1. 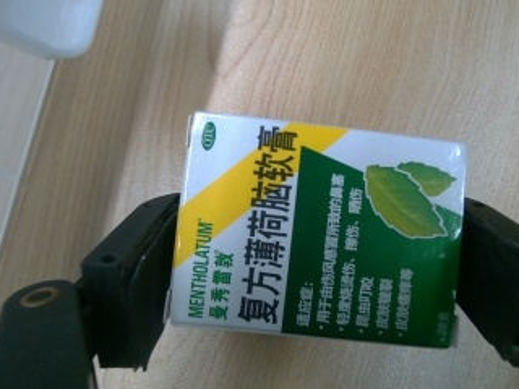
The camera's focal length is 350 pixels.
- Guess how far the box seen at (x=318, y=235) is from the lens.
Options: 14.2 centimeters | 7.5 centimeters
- 7.5 centimeters
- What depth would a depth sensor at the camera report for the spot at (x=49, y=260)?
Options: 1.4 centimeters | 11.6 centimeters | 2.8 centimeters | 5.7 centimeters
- 11.6 centimeters
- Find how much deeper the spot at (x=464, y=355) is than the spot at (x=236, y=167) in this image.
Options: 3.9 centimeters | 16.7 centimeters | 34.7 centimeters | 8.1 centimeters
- 3.9 centimeters
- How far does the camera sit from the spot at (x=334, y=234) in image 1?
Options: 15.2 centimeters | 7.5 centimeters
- 7.5 centimeters
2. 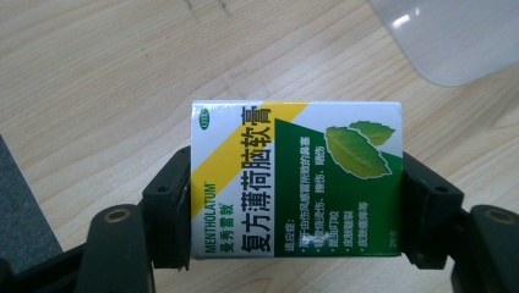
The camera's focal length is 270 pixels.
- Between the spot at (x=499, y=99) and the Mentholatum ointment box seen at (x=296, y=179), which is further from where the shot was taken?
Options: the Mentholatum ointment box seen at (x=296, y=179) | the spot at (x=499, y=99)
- the spot at (x=499, y=99)
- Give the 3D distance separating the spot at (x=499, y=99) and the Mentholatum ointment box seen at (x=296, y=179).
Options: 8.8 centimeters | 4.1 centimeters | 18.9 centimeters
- 18.9 centimeters
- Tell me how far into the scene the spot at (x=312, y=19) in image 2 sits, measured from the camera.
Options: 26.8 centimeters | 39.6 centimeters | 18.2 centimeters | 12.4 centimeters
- 18.2 centimeters
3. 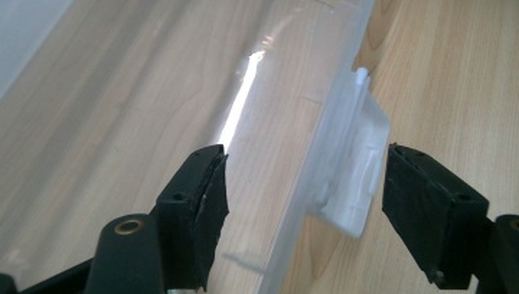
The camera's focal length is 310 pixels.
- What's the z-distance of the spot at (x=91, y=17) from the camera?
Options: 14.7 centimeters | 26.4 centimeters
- 26.4 centimeters
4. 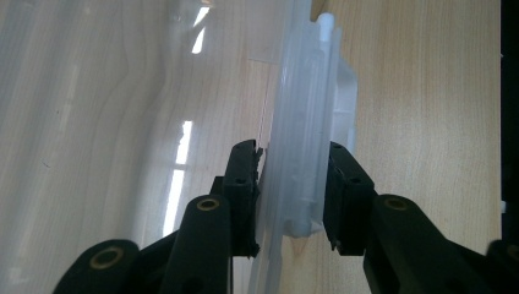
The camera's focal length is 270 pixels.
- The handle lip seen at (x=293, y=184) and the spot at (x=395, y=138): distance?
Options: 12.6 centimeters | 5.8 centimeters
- 12.6 centimeters
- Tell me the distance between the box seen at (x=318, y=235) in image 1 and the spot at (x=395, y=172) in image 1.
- 2.2 centimeters
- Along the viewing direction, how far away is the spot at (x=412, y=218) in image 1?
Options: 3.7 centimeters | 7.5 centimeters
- 7.5 centimeters
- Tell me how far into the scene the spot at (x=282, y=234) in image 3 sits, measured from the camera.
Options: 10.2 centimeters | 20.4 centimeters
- 20.4 centimeters
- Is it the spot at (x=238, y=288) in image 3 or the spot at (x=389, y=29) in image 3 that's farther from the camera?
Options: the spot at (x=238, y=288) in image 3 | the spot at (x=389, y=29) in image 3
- the spot at (x=389, y=29) in image 3
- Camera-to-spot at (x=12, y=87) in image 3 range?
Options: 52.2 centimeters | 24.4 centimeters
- 24.4 centimeters
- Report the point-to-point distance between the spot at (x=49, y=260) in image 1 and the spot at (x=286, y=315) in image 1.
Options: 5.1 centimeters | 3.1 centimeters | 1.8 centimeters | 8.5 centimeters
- 8.5 centimeters
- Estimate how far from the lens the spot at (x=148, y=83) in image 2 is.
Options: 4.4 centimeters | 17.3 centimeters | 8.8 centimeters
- 17.3 centimeters
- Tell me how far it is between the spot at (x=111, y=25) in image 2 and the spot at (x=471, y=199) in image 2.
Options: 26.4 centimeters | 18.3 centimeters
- 26.4 centimeters
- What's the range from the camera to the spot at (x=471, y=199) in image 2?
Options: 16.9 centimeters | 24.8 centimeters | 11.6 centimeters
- 16.9 centimeters
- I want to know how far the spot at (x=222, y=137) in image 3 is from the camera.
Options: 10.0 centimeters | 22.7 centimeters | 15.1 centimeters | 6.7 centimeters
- 22.7 centimeters
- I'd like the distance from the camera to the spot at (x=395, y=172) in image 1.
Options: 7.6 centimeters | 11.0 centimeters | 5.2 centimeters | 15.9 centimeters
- 7.6 centimeters
